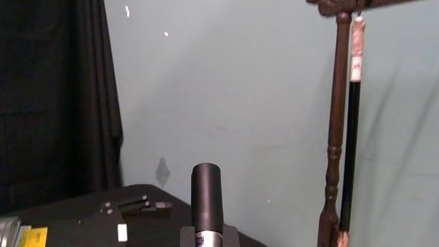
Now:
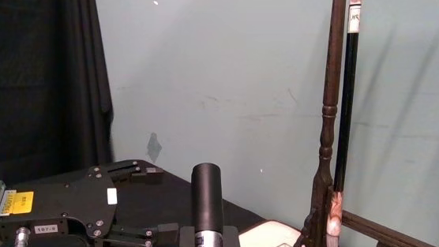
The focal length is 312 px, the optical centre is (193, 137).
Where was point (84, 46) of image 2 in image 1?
[96, 73]
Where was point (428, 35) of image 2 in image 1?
[429, 78]
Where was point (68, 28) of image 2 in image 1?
[81, 55]
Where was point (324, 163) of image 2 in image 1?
[329, 202]
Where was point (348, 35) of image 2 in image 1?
[351, 83]
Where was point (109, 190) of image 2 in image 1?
[119, 226]
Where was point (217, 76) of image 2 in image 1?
[225, 106]
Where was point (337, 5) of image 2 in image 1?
[340, 52]
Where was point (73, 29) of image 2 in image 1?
[86, 57]
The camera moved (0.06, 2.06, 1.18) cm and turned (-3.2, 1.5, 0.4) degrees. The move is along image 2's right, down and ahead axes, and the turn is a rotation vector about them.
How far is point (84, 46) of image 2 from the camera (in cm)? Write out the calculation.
Same point in image 1: (96, 73)
Lens distortion: small
Without the rotation = (96, 73) rotated by (3.2, -1.5, -0.4) degrees = (85, 55)
Shift in y = 55 - 46 = 9 px, too small to triangulate
Estimated depth ≈ 84.0 cm
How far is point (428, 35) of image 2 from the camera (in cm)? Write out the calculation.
Same point in image 1: (429, 78)
Lens distortion: small
Without the rotation = (429, 78) rotated by (3.2, -1.5, -0.4) degrees = (419, 59)
Shift in y = 59 - 35 = 24 px
Pixels from centre = 59 - 137 = -78 px
Depth = (focal length · move down - pixels from centre · move ahead) / shift = (312 · 2.06 - (-78) · 1.18) / 24 = (642.72 - (-92.04)) / 24 = 734.76 / 24 = 30.6 cm
